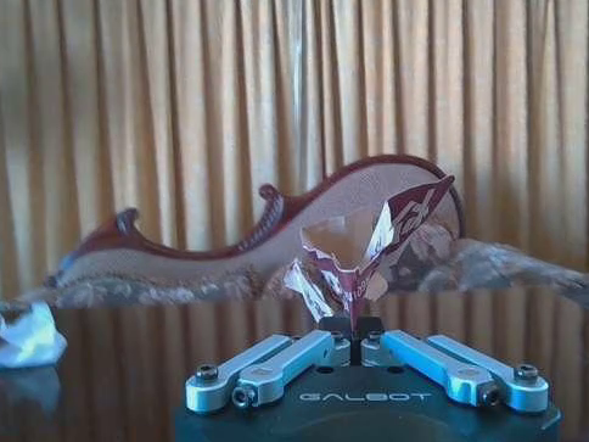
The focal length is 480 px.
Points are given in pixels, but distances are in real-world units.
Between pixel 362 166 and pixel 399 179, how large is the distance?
164 mm

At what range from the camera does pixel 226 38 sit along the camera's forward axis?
2.39 metres

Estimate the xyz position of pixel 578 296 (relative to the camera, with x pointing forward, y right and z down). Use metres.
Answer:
(1.085, 0.675, 0.179)

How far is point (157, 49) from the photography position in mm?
2395

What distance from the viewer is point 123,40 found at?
2400 mm

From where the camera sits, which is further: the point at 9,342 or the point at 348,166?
the point at 348,166

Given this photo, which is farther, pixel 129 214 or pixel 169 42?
pixel 169 42

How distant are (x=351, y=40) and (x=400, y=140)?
1.888 ft

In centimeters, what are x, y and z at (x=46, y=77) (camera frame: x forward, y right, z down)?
(241.3, -121.9, -71.2)

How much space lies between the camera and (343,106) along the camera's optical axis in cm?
245.7

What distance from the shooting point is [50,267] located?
8.249 ft

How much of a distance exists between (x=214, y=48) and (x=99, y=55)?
571mm

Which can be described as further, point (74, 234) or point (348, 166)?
point (74, 234)

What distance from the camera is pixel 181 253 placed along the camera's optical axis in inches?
77.41

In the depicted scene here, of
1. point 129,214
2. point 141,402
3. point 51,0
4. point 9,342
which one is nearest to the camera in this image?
point 141,402

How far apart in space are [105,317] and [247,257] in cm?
122.3

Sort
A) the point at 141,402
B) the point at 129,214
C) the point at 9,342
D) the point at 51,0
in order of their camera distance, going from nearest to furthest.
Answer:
1. the point at 141,402
2. the point at 9,342
3. the point at 129,214
4. the point at 51,0

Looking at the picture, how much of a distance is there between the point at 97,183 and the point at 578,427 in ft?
8.07

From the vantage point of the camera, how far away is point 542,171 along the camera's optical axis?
8.152ft

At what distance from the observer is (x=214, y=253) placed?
1954 millimetres

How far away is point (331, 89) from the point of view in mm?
2446

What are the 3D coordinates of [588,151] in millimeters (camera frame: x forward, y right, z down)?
(2444, 1582, -374)

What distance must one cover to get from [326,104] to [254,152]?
0.45 m
